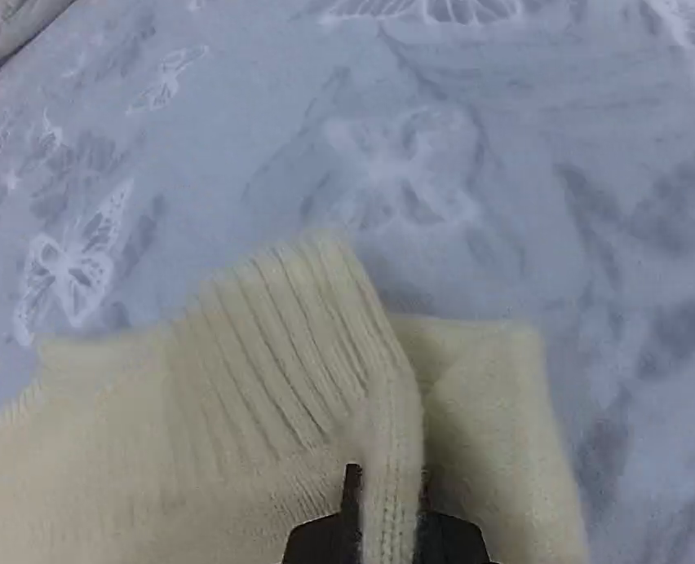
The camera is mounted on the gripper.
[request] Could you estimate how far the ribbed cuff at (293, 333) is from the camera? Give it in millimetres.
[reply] That's 147mm.
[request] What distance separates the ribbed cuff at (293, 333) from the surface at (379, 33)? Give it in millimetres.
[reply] About 164mm apart.
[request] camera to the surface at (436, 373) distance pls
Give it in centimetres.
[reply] Estimated at 12.6cm.
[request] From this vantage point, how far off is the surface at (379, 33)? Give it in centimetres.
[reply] That's 22.9cm.
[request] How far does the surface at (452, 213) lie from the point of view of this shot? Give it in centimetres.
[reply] Its depth is about 16.2cm.
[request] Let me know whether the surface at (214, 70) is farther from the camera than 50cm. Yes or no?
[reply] No
